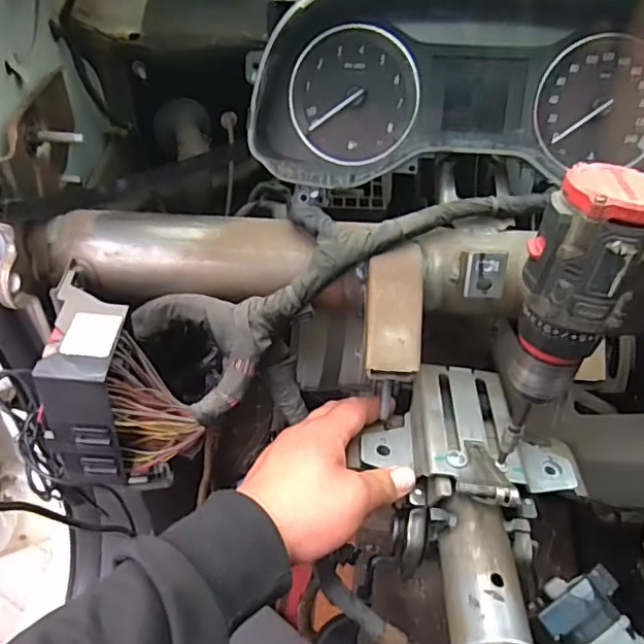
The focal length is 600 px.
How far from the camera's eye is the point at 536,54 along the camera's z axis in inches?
18.19

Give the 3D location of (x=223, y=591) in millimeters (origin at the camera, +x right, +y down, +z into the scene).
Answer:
(-54, 147, 315)

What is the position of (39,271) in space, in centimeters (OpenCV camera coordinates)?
(-21.2, -3.7, 45.2)

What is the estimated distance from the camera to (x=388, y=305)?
16.64 inches

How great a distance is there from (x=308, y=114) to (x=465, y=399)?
0.847 feet

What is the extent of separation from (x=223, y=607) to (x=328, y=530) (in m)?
0.076

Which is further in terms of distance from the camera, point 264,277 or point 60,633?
point 264,277

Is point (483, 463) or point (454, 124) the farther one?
point (454, 124)

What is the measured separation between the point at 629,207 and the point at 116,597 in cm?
31.2

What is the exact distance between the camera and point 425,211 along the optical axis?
0.444 metres

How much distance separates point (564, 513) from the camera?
31.05 inches

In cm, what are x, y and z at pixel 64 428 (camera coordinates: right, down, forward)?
(-17.4, 7.2, 39.7)

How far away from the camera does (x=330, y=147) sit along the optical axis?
48.9cm

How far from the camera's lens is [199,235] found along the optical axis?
18.00 inches

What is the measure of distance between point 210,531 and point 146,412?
118 millimetres

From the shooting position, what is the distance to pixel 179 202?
63.4 cm

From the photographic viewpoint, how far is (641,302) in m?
0.316

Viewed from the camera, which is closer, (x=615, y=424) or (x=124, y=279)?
(x=124, y=279)

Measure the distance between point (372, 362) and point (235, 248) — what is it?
0.136m

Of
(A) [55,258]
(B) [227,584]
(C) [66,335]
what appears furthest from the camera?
(A) [55,258]

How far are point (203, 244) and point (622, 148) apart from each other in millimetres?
331

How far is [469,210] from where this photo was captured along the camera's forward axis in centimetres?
45.8

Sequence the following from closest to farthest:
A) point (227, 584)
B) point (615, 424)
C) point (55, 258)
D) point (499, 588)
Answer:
1. point (227, 584)
2. point (499, 588)
3. point (55, 258)
4. point (615, 424)
